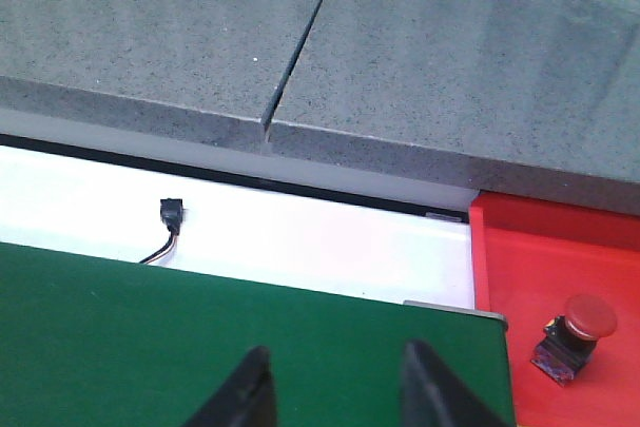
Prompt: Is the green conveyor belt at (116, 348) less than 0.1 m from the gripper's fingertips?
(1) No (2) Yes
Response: 1

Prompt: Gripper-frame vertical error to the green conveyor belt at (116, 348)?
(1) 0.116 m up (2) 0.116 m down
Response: 2

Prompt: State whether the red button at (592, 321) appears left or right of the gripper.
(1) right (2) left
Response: 1

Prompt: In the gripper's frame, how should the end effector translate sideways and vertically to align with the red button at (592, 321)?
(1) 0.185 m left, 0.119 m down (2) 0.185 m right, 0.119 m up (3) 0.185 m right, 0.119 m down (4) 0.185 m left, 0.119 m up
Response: 3

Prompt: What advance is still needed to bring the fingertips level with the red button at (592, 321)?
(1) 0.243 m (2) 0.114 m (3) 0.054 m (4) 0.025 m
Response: 1

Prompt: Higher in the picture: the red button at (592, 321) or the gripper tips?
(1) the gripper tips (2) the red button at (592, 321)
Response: 2

